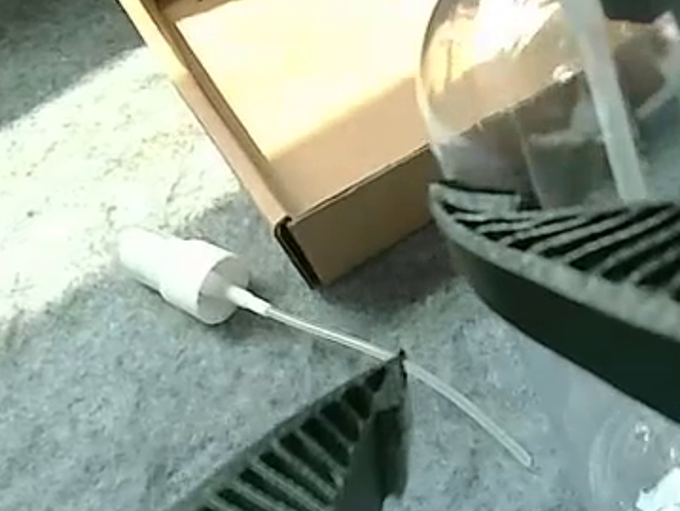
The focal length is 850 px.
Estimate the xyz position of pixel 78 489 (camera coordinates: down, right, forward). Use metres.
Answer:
(0.068, -0.075, 0.259)

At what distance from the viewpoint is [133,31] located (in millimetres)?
339

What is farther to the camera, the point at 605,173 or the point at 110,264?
the point at 110,264

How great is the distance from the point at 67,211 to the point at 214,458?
0.108 metres

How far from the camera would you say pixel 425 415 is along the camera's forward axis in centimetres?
24.2

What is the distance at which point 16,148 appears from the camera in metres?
0.325

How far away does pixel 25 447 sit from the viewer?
0.269 metres

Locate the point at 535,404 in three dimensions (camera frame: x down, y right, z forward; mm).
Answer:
(42, 55, 236)

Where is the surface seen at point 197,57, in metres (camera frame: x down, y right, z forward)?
(-0.072, -0.051, 0.321)

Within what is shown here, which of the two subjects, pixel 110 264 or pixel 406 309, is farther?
pixel 110 264

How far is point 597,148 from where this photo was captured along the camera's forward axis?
9.8cm

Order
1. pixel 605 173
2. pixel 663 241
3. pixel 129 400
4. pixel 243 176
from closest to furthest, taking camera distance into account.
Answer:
pixel 663 241 → pixel 605 173 → pixel 243 176 → pixel 129 400

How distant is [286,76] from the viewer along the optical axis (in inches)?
12.17

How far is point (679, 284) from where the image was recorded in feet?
0.237

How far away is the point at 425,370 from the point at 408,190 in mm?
53

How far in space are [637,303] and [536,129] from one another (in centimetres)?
3.3

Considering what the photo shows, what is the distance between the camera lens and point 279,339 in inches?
10.41

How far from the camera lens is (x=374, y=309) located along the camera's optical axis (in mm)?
261

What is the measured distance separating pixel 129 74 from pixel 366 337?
0.473 ft

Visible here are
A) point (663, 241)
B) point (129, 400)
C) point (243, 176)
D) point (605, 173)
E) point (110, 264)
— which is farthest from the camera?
point (110, 264)

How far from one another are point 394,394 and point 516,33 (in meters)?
0.055

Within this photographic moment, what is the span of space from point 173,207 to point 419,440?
0.389 feet

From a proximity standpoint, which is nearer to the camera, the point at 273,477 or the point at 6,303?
the point at 273,477
